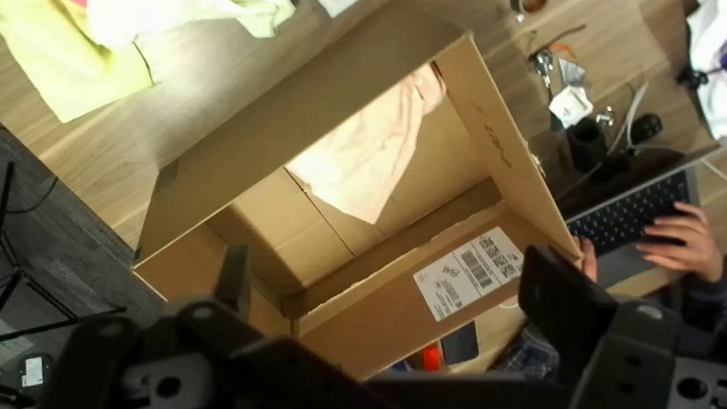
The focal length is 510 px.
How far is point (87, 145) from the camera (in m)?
0.819
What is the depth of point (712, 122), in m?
0.898
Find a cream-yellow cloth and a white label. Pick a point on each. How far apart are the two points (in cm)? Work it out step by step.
Cream-yellow cloth: at (84, 73), depth ≈ 72.0 cm
White label: at (485, 263), depth ≈ 76.2 cm
Gap across the image ≈ 64.5 cm
Depth gap = 76.2 − 72.0 = 4.2 cm
Distance = √(gap across the image² + depth gap²) = √(64.5² + 4.2²) = 64.6 cm
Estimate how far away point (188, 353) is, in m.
0.109
